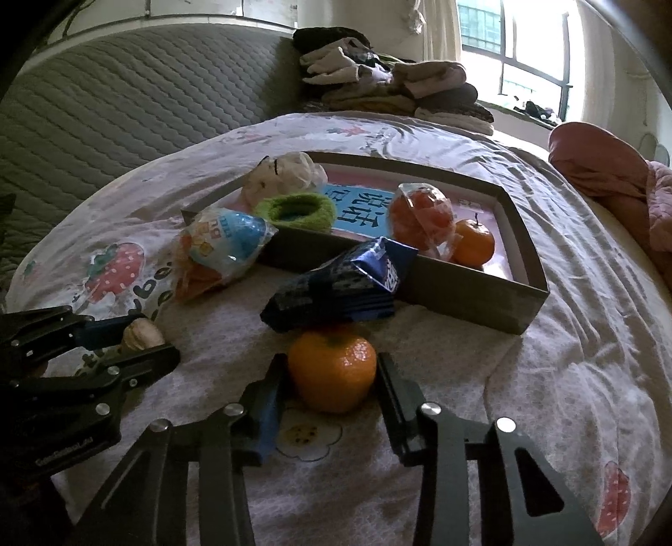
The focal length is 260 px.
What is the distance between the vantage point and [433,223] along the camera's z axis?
15.5cm

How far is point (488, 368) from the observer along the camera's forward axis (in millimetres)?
121

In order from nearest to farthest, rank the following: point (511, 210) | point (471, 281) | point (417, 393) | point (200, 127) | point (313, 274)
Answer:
point (417, 393)
point (313, 274)
point (471, 281)
point (511, 210)
point (200, 127)

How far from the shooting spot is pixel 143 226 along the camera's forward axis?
258mm

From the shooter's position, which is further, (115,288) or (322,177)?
(322,177)

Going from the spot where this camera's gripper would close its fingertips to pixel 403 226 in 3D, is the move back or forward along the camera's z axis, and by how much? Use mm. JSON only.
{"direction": "forward", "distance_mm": 35}

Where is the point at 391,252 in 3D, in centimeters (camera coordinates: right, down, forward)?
(3.0, -2.2, 13.0)

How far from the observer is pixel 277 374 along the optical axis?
3.88 inches

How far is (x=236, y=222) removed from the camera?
0.146 meters

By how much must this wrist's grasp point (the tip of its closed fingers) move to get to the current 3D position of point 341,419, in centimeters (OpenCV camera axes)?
(0.2, 2.0, -2.2)

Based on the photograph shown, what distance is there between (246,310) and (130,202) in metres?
0.372

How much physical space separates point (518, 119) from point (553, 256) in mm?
2778

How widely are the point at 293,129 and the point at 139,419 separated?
72.2 centimetres

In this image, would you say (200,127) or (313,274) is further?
(200,127)

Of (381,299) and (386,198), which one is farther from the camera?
(386,198)

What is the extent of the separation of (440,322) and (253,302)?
118mm

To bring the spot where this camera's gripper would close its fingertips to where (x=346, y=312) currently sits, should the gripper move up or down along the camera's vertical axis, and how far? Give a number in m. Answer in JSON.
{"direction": "up", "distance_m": 0.029}

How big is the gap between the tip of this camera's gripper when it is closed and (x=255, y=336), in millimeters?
48

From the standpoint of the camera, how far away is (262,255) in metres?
0.186

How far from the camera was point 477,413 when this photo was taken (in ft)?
0.337

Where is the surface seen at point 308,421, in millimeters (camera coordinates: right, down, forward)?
(-12, 58, 108)

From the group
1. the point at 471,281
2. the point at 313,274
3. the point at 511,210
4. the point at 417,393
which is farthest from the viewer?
the point at 511,210

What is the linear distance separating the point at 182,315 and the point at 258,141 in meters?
0.539

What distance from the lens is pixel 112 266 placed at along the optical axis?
195mm

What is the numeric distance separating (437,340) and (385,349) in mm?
32

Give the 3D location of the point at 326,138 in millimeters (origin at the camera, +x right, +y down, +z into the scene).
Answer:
(-17, -350, 507)

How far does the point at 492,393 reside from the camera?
0.359 feet
